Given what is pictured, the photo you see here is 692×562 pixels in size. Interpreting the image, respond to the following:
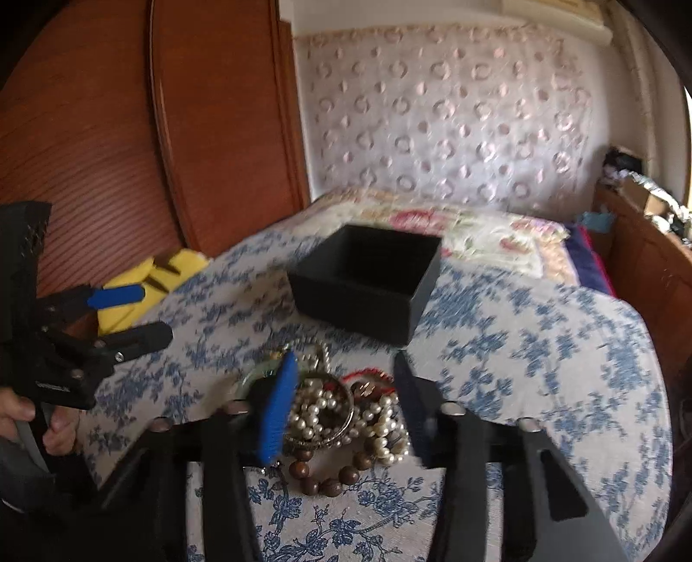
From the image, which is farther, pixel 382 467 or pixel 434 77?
pixel 434 77

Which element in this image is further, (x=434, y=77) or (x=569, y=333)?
(x=434, y=77)

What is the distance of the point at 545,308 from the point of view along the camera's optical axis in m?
0.25

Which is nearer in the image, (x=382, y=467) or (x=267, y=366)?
(x=382, y=467)

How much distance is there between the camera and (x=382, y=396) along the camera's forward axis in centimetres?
17.1

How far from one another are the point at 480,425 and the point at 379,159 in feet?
7.38

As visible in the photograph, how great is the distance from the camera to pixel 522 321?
0.24 meters

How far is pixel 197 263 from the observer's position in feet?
2.10

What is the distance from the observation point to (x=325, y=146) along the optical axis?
2.11 m

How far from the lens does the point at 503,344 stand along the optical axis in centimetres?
22.1

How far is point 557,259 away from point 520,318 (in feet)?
2.97

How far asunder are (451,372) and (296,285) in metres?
0.17

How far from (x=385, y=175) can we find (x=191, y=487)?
89.35 inches

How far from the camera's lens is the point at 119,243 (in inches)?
24.63

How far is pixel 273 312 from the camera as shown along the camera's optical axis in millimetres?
300

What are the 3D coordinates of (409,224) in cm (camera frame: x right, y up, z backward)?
(29.4, 30.5, -115.7)

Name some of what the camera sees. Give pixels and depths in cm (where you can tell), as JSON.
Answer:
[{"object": "red cord", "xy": [368, 376]}, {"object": "open black box", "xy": [368, 281]}, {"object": "blue-flowered cloth", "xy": [541, 368], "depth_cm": 19.0}, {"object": "metal bangle", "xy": [322, 415]}, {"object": "yellow plush toy", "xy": [147, 281]}]

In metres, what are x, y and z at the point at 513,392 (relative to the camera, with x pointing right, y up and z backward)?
(0.140, -0.084, -0.178)
